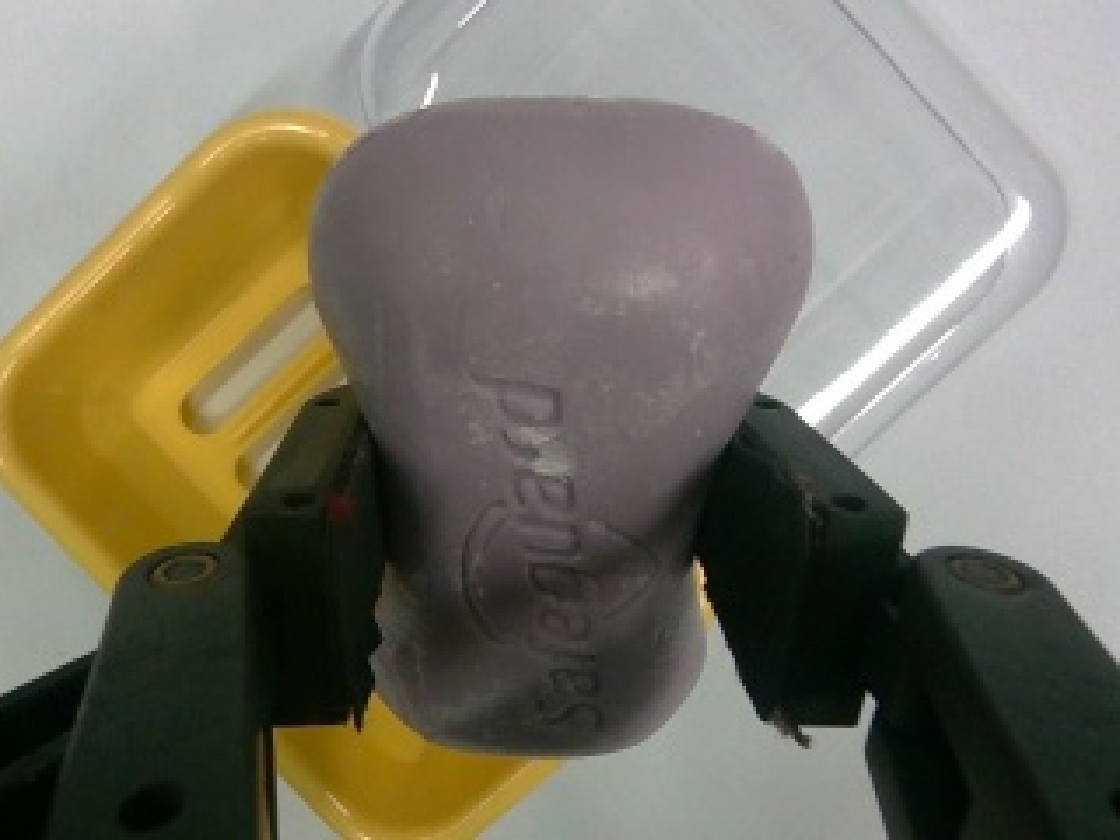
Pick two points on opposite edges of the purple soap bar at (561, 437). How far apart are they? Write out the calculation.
Physical size ≈ 7.2 cm
Opposite edges: (561, 99), (561, 754)
Size in the image = 754 - 99 = 655 px
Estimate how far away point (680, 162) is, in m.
0.068
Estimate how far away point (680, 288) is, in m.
0.066
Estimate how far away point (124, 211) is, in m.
0.170
